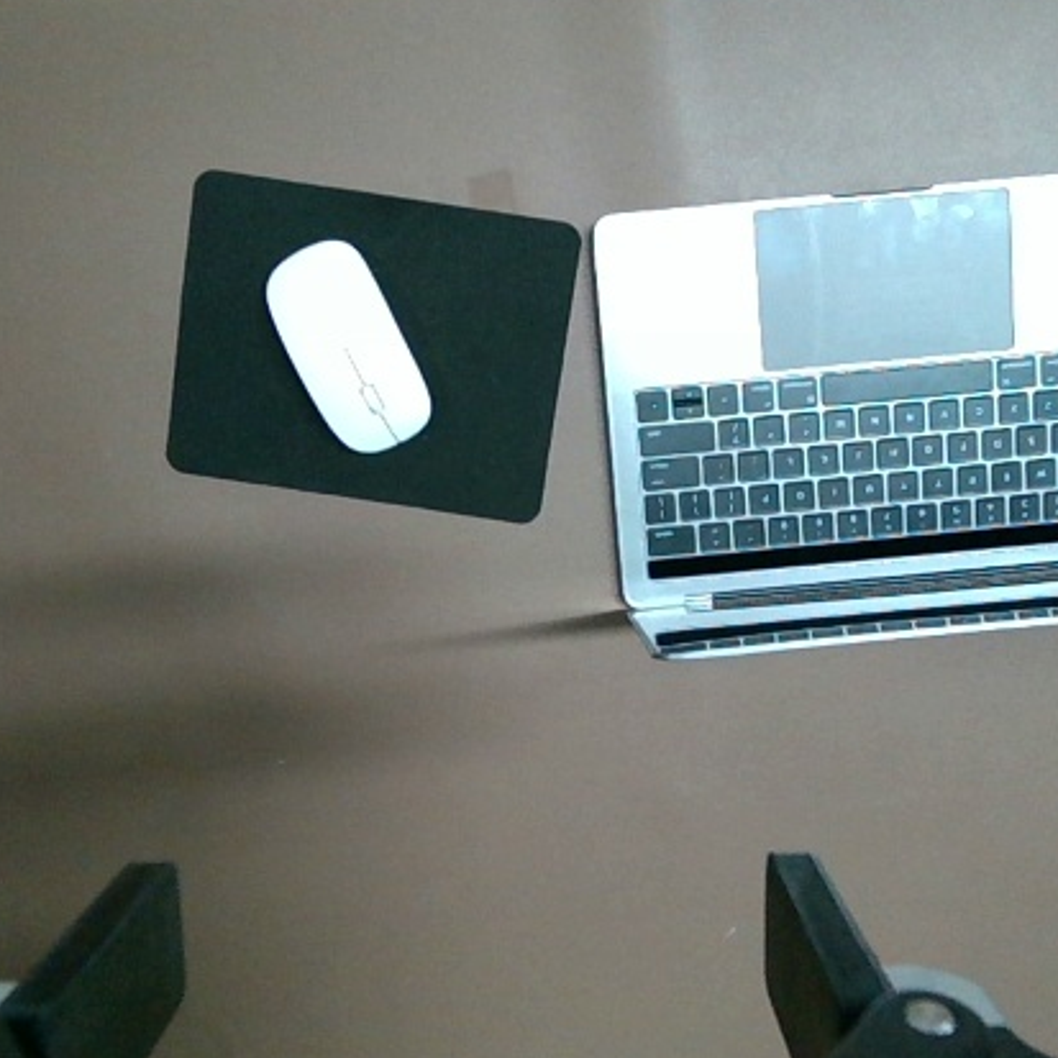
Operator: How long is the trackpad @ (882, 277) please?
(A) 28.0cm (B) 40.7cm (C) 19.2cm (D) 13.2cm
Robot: (D)
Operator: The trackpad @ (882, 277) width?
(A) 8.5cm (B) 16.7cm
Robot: (A)
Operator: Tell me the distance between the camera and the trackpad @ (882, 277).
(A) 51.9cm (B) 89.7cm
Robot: (A)
